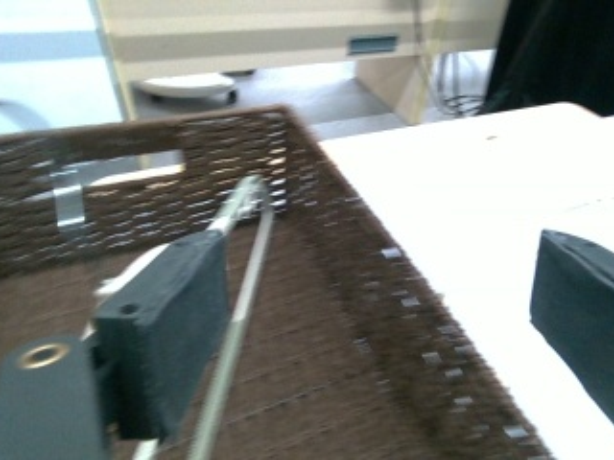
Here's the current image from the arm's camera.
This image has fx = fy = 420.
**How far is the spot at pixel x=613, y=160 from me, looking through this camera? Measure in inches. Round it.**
21

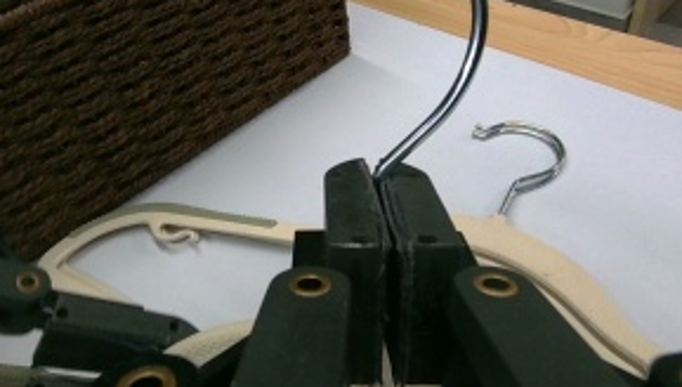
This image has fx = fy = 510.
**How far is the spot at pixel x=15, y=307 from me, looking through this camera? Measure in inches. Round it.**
5

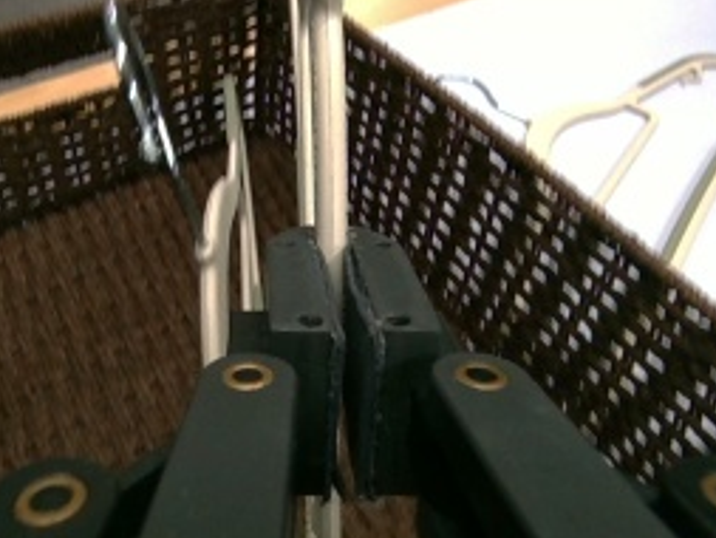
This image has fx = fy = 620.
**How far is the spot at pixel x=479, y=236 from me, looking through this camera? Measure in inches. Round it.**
11

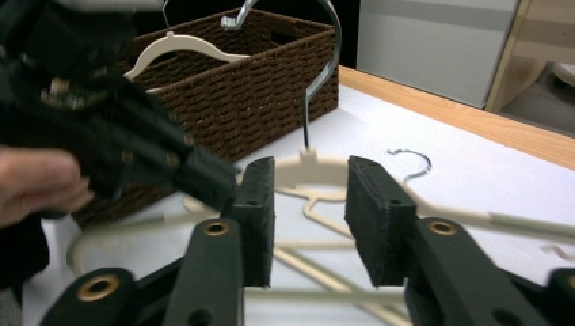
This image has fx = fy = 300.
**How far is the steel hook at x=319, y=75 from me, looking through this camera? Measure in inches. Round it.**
15

